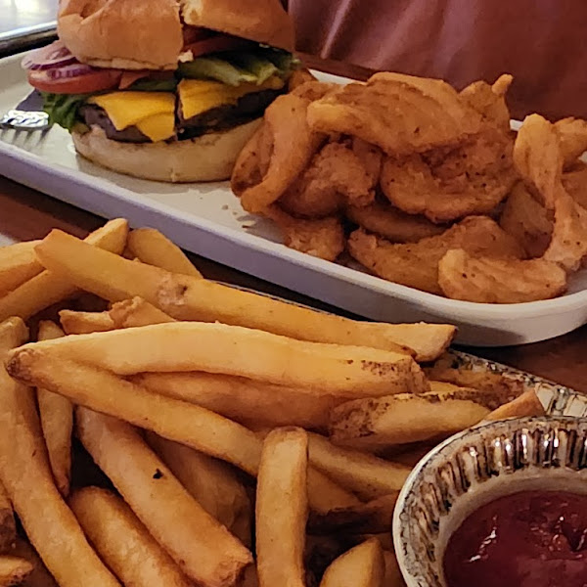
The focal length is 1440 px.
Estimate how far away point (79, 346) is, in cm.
53.2
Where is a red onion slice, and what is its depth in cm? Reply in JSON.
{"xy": [49, 57], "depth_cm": 79.7}
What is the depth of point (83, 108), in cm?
78.0
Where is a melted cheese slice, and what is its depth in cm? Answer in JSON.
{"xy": [164, 105], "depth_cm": 76.0}
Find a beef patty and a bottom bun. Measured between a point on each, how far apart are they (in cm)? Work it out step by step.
Beef patty: pixel (193, 123), depth ≈ 76.8 cm
Bottom bun: pixel (169, 154), depth ≈ 76.5 cm
Difference across the image ≈ 2.1 cm
Depth difference = 76.8 − 76.5 = 0.3 cm
Distance = √(difference across the image² + depth difference²) = √(2.1² + 0.3²) = 2.1 cm
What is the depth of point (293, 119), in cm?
69.4
